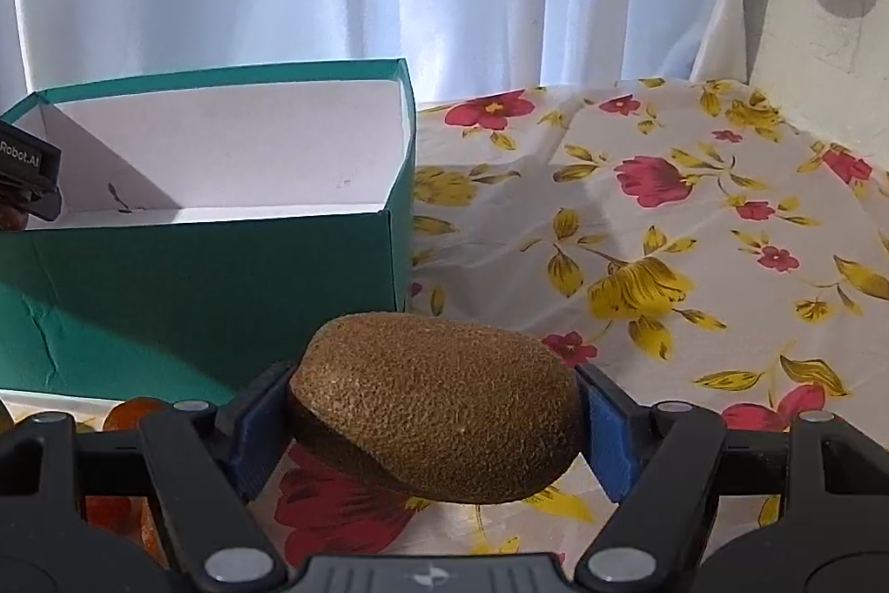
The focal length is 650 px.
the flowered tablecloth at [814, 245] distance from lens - 16 inches
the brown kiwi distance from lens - 4 inches
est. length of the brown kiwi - 2 inches
